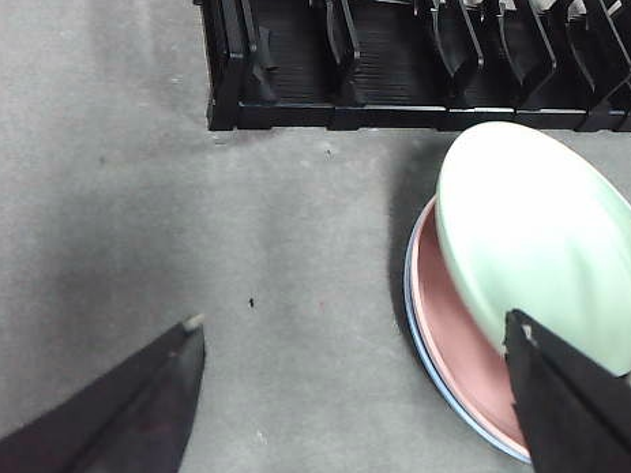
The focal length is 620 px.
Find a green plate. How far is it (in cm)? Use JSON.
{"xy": [544, 239], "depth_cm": 40.9}
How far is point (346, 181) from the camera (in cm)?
42.4
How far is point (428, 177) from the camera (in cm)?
45.0
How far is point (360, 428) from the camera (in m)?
0.35
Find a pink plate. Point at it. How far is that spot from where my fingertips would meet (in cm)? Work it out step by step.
Where the fingertips would meet: at (361, 332), depth ≈ 12.3 cm
Pink plate: at (449, 326), depth ≈ 39.0 cm
Forward = object depth − fingertip depth = 39.0 − 12.3 = 26.7 cm
Right of the fingertips ≈ 5.7 cm
Down from the fingertips ≈ 6.1 cm
Straight-line distance = √(forward² + right² + down²) = √(26.7² + 5.7² + 6.1²) = 28.0 cm
